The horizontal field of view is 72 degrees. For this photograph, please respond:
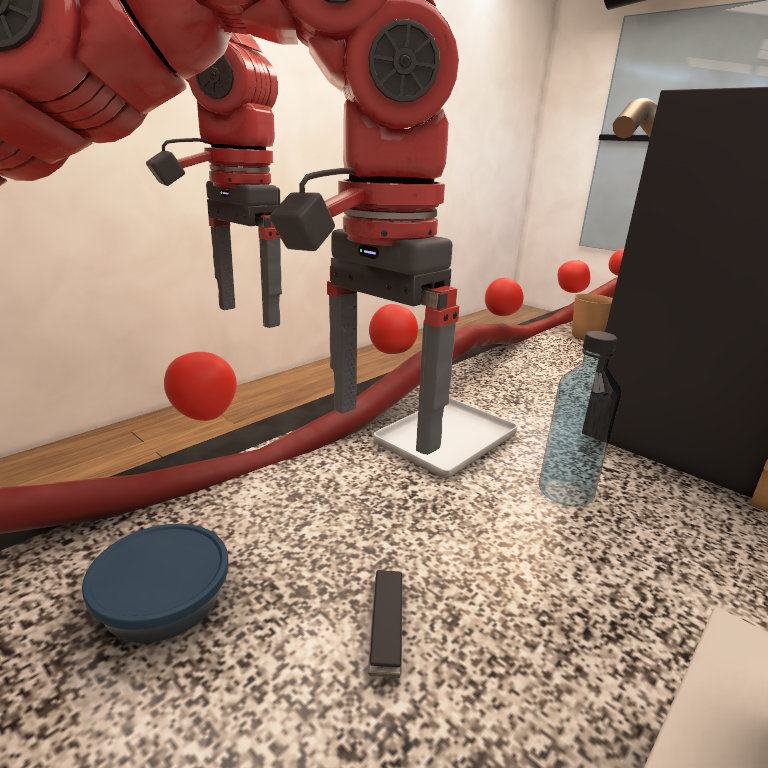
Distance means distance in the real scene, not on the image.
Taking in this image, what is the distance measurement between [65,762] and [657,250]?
2.444 ft

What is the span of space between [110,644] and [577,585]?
16.16 inches

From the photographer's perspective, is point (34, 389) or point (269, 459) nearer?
point (269, 459)

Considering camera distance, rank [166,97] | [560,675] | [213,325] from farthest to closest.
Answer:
1. [213,325]
2. [560,675]
3. [166,97]

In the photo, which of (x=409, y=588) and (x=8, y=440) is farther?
(x=8, y=440)

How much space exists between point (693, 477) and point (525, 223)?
5145mm

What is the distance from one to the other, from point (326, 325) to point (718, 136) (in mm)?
3322

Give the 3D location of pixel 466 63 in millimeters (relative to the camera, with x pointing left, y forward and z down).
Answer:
(-636, 4040, -2471)

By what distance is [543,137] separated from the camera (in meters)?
5.045

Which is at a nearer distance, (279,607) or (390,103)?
(390,103)

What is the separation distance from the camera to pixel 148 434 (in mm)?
2760

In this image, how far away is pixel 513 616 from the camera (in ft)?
1.515

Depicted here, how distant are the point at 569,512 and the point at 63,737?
50.5 cm

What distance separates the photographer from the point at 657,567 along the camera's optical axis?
0.528 metres

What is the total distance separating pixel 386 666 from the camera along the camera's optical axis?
0.396m

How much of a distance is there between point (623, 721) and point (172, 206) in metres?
2.907

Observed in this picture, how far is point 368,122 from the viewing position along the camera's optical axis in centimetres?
30.1

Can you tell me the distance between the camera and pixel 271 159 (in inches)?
21.66

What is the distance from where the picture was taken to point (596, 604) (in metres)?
0.479

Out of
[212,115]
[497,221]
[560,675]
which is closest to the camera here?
[560,675]

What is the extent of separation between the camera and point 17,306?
2348mm

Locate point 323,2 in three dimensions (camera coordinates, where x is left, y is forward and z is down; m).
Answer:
(0.031, 0.269, -0.196)

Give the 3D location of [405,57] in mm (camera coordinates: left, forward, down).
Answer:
(-11, 280, -175)
